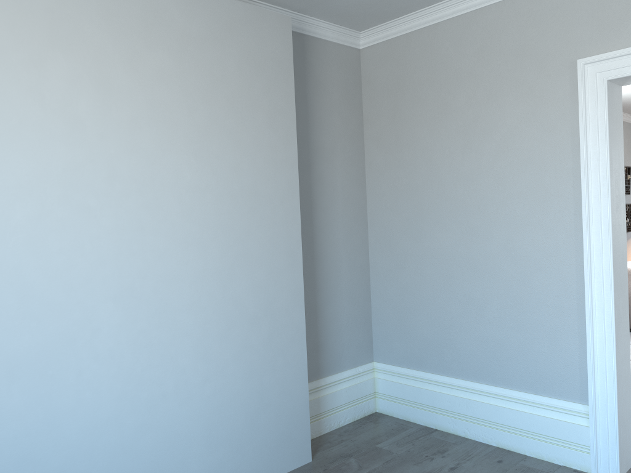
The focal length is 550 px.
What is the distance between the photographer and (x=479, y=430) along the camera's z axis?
3391 millimetres

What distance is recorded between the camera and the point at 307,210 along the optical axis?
3.60m

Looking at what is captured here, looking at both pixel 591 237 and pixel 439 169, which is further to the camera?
pixel 439 169

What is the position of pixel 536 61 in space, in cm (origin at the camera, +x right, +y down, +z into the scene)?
(124, -96, 306)

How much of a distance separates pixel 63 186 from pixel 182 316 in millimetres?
811

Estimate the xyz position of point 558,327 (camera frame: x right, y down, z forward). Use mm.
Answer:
(1356, 530, 3047)

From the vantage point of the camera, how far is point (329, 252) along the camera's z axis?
375 centimetres

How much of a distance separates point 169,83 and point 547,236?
2181 mm

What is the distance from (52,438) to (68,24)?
172 cm

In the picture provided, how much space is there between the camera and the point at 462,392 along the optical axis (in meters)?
3.49

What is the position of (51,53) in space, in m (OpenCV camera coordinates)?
(-1.09, -0.74, 2.25)

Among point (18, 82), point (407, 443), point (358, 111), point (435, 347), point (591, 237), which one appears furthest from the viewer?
point (358, 111)

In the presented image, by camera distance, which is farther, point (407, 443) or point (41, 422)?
point (407, 443)

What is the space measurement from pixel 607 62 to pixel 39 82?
2.68 m

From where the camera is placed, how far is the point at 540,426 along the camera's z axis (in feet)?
10.2

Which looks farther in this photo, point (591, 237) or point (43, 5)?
point (591, 237)

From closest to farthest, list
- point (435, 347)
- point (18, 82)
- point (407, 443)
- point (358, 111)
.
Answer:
point (18, 82)
point (407, 443)
point (435, 347)
point (358, 111)

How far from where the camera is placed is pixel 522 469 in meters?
3.00

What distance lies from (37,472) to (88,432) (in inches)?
9.1

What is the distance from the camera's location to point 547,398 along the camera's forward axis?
3.10m

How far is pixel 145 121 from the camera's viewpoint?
2529 millimetres

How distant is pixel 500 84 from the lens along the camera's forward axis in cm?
322

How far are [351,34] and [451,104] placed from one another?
92cm
